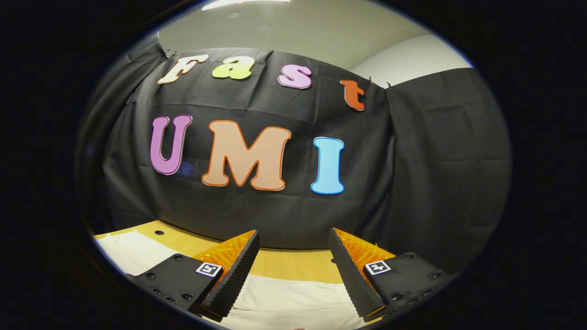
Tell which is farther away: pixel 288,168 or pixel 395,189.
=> Pixel 395,189.
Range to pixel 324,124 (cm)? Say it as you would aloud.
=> Sixty-nine centimetres.
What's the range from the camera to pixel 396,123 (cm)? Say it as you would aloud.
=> Eighty-three centimetres.
